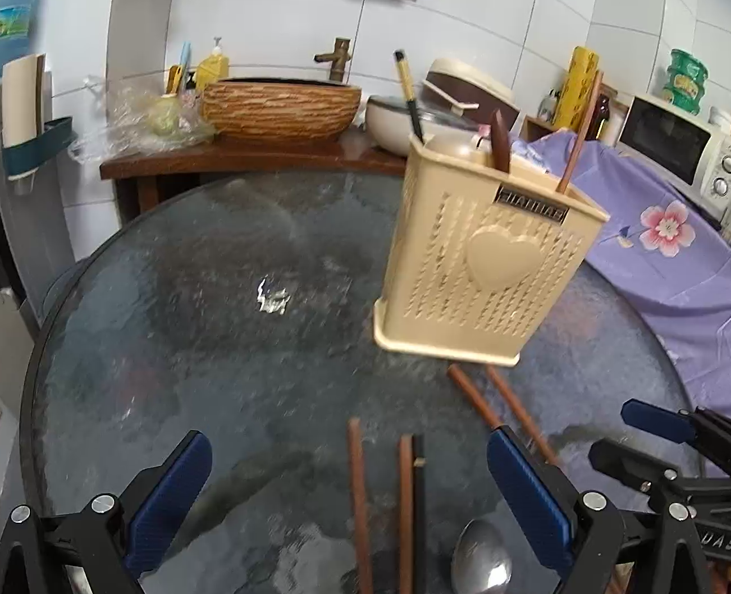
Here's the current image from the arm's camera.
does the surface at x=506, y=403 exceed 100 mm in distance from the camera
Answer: Yes.
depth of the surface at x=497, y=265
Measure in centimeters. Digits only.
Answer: 22.0
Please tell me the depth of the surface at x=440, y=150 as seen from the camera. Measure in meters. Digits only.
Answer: 0.237
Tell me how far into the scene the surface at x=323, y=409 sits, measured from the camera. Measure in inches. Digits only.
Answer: 8.7
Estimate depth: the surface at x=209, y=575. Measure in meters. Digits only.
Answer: 0.119
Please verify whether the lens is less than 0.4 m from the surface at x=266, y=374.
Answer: Yes.
